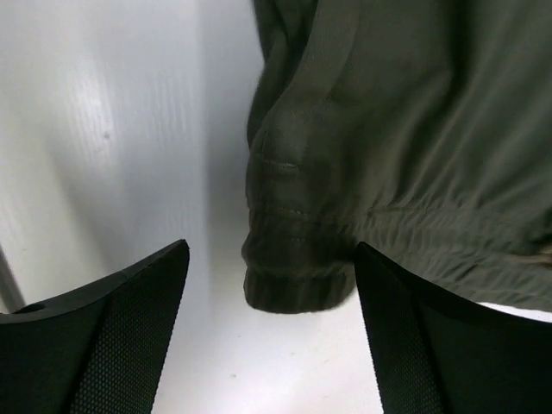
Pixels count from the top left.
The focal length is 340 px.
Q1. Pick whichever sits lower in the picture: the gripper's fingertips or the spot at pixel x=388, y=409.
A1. The spot at pixel x=388, y=409

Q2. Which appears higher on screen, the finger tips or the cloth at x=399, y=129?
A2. The cloth at x=399, y=129

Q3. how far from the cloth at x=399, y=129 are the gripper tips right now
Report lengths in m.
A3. Approximately 0.078 m

